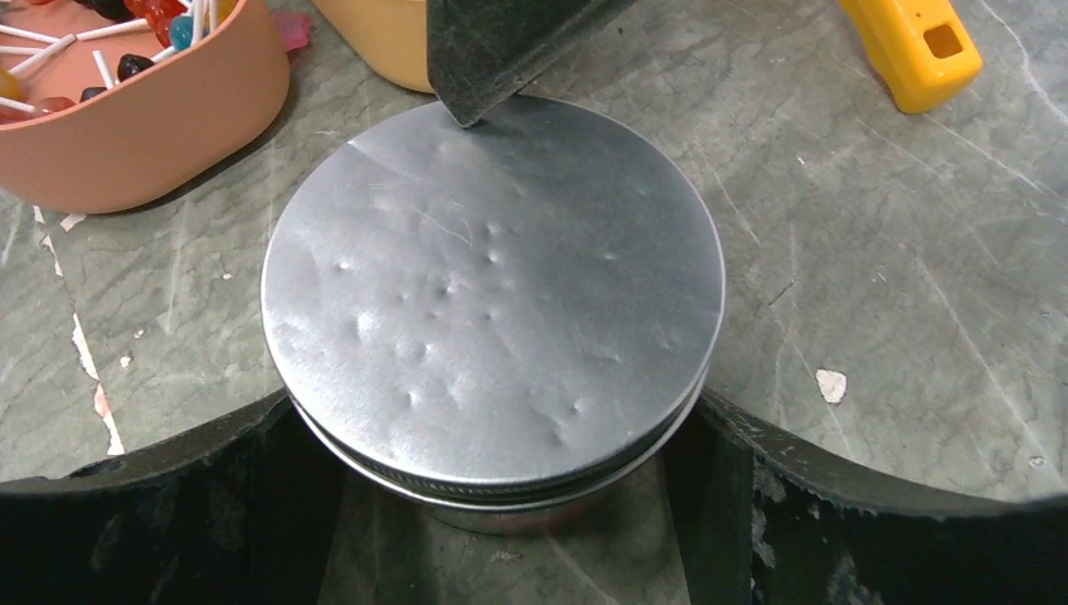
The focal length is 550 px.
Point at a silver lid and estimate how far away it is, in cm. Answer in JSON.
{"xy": [495, 264], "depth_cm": 9.5}
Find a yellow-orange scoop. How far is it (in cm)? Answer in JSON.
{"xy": [921, 51], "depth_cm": 18.8}
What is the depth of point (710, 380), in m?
0.155
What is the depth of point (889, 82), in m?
0.203
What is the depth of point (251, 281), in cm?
16.8
